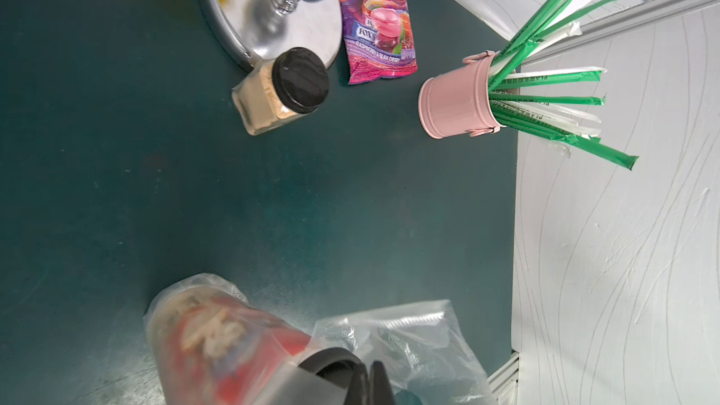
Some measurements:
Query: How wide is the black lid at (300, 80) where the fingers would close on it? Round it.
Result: 4cm
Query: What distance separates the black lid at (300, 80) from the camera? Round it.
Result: 21cm
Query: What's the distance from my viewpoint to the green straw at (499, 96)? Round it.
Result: 38cm
